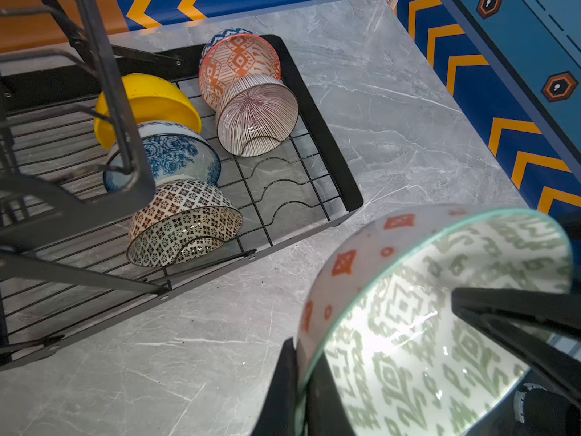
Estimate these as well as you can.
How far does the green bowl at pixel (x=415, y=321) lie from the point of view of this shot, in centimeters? Close to 14.0 centimeters.
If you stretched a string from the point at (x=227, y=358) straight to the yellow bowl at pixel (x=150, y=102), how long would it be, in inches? The distance is about 11.2 inches.
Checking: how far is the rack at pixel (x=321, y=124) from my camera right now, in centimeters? About 34.5 centimeters.
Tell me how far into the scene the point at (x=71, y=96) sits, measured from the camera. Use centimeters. 33.3 centimeters from the camera.
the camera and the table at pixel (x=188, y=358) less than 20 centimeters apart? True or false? false
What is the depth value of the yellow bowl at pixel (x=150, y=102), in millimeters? I'd say 264 millimeters.
